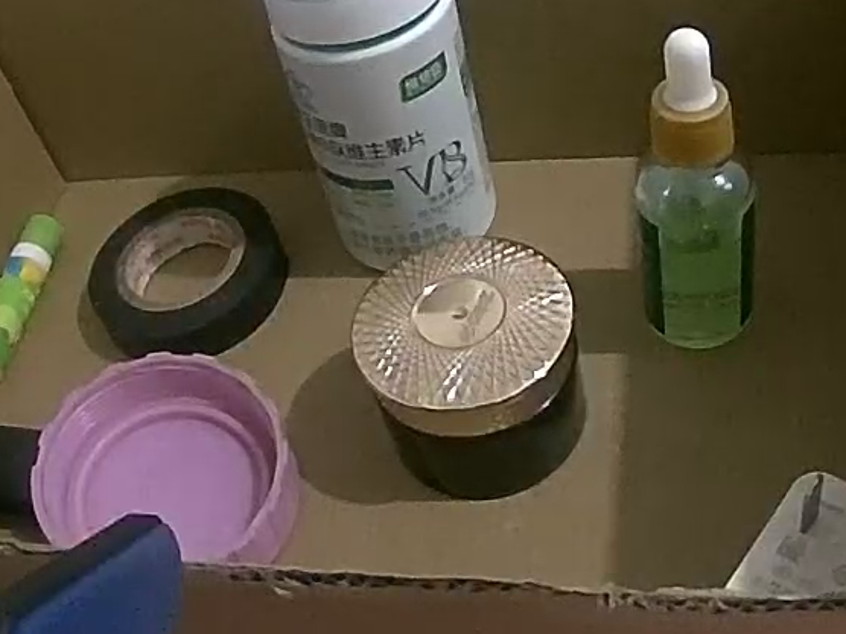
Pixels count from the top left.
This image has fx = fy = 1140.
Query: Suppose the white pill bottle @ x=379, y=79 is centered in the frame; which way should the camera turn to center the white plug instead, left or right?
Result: right
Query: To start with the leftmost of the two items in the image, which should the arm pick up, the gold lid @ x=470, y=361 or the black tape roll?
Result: the black tape roll
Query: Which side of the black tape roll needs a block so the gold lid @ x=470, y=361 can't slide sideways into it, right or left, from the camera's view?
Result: right
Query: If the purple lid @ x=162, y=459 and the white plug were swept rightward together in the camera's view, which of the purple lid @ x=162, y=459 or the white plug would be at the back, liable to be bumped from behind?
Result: the purple lid
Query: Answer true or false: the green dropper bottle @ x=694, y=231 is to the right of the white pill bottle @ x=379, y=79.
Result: true
